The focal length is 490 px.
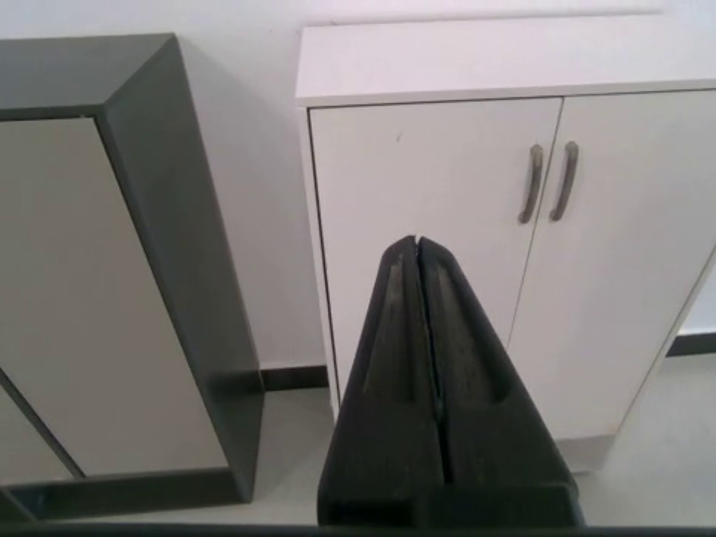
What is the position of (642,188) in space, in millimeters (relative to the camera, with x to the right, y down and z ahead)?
(287, -81, 494)

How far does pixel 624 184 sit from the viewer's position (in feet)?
1.61

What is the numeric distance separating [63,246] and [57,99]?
0.469 ft

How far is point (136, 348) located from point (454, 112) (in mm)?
440

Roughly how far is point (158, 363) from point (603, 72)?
572 mm

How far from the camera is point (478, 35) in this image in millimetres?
574

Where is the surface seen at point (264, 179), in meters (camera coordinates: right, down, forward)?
(-0.138, -0.131, 0.747)

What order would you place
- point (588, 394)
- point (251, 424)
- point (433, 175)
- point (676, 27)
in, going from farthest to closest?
point (251, 424) > point (588, 394) > point (676, 27) > point (433, 175)

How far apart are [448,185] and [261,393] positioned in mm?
683

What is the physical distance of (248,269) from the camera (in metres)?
0.85

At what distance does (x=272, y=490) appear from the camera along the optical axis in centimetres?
89.0

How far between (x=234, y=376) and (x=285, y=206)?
0.926 feet

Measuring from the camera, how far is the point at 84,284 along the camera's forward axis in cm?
52.6

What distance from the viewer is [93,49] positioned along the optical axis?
0.56 metres

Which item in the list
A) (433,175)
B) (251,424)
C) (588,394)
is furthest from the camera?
(251,424)

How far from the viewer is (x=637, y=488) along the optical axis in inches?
33.84

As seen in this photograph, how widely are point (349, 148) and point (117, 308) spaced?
1.018 ft

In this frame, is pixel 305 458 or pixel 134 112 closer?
pixel 134 112

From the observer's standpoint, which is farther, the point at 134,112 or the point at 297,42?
the point at 297,42

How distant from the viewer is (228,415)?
757 mm

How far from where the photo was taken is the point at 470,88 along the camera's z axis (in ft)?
1.38

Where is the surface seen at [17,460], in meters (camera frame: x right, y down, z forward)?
(-0.488, 0.275, 0.731)

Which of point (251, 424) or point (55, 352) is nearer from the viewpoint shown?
point (55, 352)
